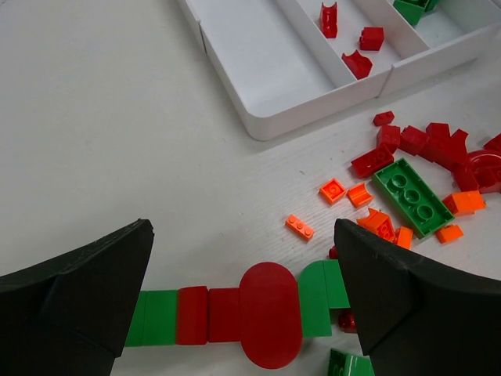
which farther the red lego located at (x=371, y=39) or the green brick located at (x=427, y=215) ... the red lego
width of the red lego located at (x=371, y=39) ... 24 mm
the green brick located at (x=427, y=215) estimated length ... 64 mm
